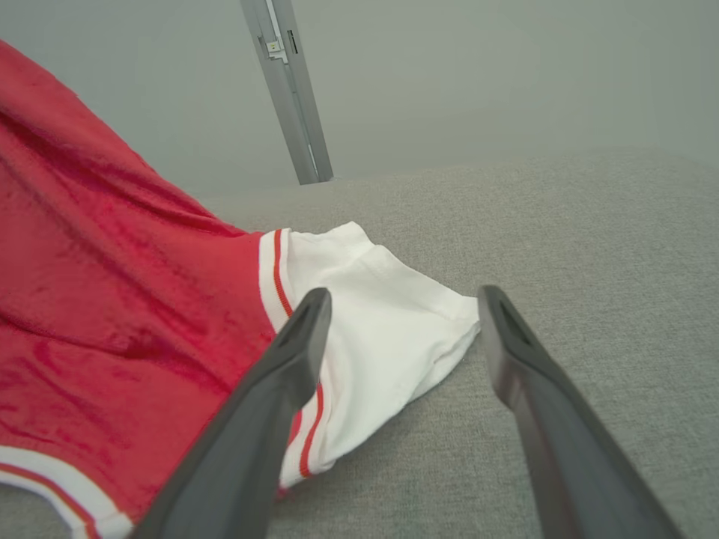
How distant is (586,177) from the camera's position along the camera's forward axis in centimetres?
32.6

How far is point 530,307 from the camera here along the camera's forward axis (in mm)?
212

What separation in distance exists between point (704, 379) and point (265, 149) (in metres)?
0.675

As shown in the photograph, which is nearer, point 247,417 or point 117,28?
point 247,417

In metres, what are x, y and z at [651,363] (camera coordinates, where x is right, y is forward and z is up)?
(0.146, 0.172, -0.047)

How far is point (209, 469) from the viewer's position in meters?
0.063

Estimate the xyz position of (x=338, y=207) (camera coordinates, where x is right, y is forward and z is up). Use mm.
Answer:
(-19, 348, 58)

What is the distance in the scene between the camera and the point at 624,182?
31.1 cm

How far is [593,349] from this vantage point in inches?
7.24

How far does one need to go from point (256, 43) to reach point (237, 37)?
0.029 metres

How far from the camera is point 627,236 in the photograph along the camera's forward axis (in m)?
0.250

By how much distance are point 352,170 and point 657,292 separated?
1.866 ft

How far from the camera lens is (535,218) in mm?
283

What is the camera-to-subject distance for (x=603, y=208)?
0.282 m

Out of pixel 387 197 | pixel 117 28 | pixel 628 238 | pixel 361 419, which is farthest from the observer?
pixel 117 28

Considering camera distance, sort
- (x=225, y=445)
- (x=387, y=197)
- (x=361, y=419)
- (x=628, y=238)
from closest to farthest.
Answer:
(x=225, y=445) < (x=361, y=419) < (x=628, y=238) < (x=387, y=197)

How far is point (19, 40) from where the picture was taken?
23.01 inches

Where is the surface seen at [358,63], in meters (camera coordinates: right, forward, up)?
(-0.001, 0.580, 0.325)

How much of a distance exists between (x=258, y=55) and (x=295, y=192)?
324 mm

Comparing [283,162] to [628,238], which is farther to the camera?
[283,162]

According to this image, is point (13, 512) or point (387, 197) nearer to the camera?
point (13, 512)

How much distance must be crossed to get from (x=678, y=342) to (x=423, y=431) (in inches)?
5.62
